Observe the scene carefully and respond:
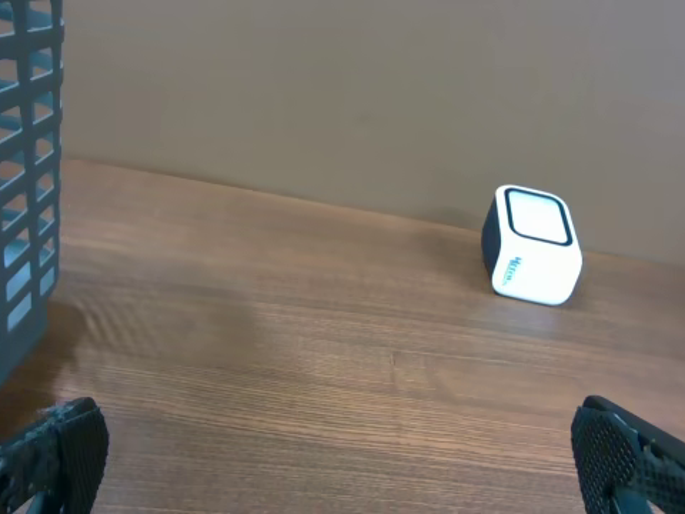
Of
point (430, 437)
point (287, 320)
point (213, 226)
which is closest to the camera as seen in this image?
point (430, 437)

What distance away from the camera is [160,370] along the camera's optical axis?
0.33 meters

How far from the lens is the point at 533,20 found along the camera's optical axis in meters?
0.51

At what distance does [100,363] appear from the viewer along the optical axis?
321mm

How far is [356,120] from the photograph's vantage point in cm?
57.5

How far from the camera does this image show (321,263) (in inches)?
19.38

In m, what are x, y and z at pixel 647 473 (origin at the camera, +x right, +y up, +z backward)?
(0.048, -0.034, -0.072)

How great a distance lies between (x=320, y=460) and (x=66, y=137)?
535 millimetres

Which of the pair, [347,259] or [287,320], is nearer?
[287,320]

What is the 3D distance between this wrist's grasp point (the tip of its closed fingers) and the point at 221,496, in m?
0.20

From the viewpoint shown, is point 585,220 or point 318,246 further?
point 585,220

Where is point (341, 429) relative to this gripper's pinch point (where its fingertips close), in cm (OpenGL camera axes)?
(0.0, -8.2, -21.7)

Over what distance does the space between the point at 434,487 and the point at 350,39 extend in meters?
0.46

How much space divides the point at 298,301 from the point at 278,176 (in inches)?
9.58

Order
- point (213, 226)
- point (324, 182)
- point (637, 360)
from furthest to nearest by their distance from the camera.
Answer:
point (324, 182) > point (213, 226) > point (637, 360)

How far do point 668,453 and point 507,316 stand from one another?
419 millimetres

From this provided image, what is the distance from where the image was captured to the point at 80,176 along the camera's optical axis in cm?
56.2

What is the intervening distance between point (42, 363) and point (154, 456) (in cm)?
11.2

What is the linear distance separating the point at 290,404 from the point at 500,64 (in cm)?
44.9

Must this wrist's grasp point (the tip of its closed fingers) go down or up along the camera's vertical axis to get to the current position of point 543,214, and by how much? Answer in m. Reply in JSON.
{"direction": "up", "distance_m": 0.081}

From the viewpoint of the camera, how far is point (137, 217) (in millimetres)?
504

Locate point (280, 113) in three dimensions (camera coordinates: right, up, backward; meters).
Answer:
(-0.077, 0.177, -0.572)

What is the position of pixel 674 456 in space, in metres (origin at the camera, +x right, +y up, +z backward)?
(0.049, -0.030, -0.068)

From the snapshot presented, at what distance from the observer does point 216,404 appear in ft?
1.02

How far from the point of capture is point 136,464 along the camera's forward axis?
0.863 feet

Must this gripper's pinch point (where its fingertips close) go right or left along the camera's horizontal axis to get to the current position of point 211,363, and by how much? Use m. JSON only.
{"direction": "left", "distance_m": 0.096}

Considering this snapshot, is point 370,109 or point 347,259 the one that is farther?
point 370,109
